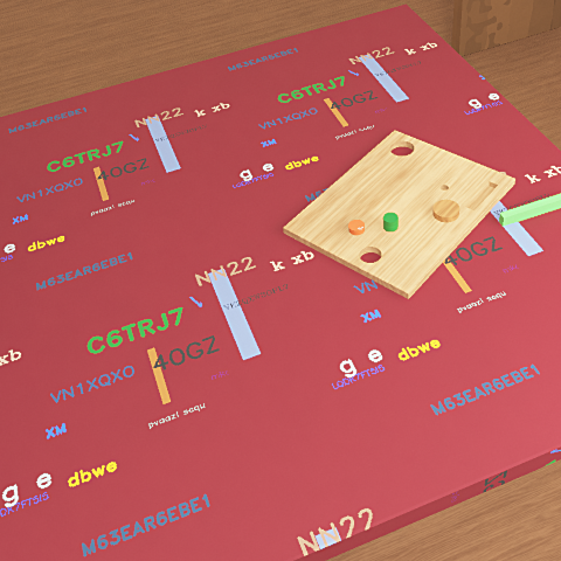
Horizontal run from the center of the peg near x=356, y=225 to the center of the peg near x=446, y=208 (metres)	0.101 m
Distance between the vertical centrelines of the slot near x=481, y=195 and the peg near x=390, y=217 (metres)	0.114 m
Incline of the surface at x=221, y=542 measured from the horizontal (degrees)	0 deg
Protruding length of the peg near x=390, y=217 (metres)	0.015 m
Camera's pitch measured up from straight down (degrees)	43 deg
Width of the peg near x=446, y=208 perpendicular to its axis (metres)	0.029 m
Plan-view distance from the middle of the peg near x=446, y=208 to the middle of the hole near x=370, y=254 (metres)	0.104 m
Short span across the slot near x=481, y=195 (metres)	0.012 m
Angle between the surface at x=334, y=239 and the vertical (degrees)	90 deg
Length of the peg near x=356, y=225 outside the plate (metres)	0.007 m
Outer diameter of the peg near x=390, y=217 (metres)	0.017 m
